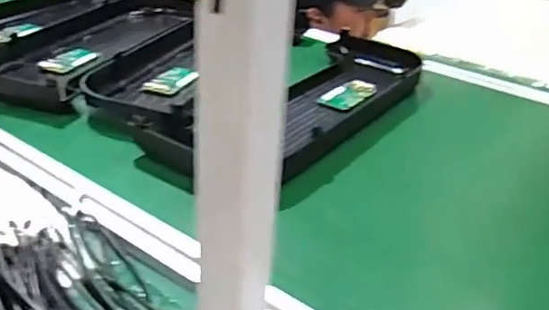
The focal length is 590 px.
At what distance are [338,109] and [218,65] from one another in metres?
0.50

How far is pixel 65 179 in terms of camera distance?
2.098ft

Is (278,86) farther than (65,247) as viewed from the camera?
No

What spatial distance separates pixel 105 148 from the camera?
2.358ft

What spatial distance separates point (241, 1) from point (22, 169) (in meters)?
0.44

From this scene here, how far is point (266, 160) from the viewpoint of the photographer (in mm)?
377

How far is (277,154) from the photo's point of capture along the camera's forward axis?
386mm

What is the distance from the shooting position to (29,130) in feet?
2.48

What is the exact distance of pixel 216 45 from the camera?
335 mm

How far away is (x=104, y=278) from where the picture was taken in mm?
514

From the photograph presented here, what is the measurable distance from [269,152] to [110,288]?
21.8 centimetres

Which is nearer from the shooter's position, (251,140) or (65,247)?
(251,140)

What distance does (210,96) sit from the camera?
1.161 ft

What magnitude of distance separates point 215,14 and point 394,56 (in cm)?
69.7

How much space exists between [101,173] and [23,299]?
0.24 metres

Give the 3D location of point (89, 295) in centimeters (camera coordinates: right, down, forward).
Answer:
(-14.9, 11.3, 48.3)

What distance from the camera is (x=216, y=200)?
1.256ft

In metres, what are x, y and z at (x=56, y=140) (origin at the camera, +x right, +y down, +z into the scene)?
(-0.270, -0.018, 0.736)

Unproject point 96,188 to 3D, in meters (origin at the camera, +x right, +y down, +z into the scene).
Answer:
(-0.190, 0.035, 0.634)

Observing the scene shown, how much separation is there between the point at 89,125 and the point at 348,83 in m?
0.39
